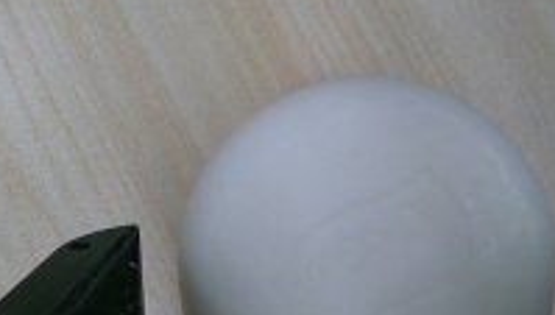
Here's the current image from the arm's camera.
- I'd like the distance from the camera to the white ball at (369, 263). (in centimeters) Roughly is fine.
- Around 10 cm.
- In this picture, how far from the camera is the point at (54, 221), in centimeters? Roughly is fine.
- Around 13 cm.
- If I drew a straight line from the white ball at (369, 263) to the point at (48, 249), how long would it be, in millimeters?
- Around 75 mm.
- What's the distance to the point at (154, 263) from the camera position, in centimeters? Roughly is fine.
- Around 13 cm.
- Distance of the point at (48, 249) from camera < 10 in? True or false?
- True.
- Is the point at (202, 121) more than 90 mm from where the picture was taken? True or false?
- True.
